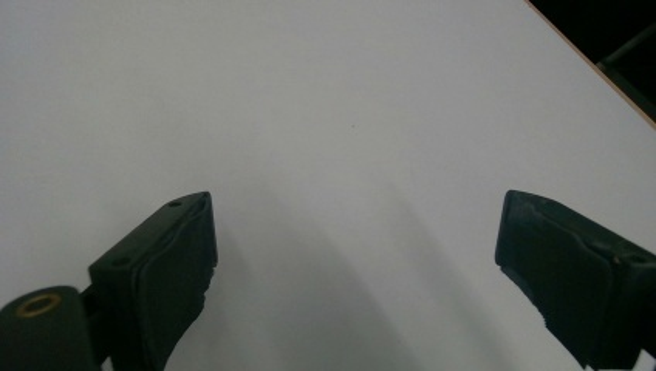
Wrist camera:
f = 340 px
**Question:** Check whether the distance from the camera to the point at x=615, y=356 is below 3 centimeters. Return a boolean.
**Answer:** false

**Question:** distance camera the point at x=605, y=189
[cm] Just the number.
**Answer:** 22.4

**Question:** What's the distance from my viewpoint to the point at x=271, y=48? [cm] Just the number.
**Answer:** 16.8

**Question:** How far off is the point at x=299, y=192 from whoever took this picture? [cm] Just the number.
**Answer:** 13.2

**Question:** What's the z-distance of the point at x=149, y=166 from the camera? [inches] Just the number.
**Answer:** 4.5

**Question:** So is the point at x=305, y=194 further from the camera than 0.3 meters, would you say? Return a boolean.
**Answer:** false

